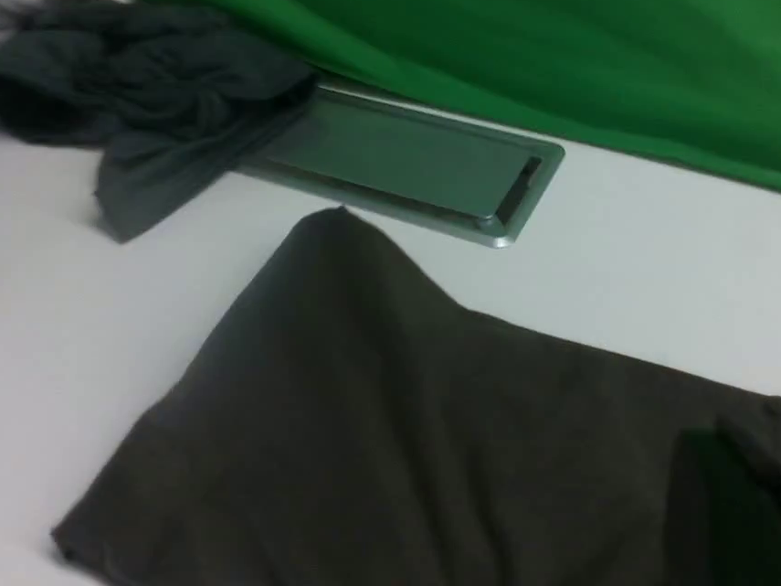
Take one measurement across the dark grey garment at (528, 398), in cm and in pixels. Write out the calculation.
True size ≈ 33.0 cm
Edge pixels: (163, 398), (779, 398)
Size in the image = 779 - 163 = 616 px
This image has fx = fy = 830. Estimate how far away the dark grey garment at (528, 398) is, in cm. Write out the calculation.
Distance = focal length * true size / size in the image = 830 * 33.0 / 616 = 44.5 cm
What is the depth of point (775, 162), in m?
0.561
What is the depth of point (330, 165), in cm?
61.9
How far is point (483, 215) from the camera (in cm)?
56.9
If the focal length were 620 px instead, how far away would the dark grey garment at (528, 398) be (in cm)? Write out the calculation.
Distance = focal length * true size / size in the image = 620 * 33.0 / 616 = 33.2 cm
